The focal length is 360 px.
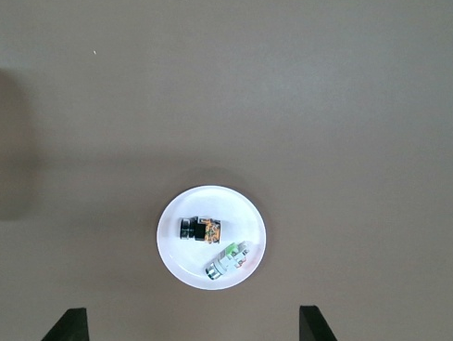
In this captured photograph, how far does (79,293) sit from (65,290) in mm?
26

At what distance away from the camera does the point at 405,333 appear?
64.8 centimetres

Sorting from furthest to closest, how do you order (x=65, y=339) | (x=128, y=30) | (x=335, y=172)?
(x=335, y=172), (x=128, y=30), (x=65, y=339)

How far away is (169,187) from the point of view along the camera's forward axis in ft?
1.984

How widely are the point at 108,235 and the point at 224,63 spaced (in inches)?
13.78

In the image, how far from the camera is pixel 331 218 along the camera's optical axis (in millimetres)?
614

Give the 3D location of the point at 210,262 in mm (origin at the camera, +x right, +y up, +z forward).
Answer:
(-29, -160, 620)

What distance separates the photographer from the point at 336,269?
2.061 feet

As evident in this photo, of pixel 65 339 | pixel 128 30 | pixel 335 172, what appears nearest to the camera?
pixel 65 339

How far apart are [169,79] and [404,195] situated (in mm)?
434

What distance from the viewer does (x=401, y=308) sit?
0.640m

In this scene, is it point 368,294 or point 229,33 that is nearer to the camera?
point 229,33

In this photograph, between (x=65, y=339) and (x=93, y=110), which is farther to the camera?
(x=93, y=110)

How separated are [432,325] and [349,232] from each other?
0.240 m

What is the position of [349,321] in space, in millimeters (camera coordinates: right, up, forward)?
(222, -274, 644)

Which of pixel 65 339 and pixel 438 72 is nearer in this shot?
pixel 65 339

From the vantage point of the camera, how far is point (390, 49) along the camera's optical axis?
22.46 inches

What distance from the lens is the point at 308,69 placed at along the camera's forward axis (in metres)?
0.575

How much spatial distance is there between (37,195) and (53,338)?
1.818ft

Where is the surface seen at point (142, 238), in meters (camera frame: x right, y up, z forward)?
(-0.147, -0.118, 0.618)

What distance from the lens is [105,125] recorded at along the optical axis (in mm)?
587

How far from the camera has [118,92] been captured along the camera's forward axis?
1.899 feet

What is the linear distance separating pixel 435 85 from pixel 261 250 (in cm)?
38.5
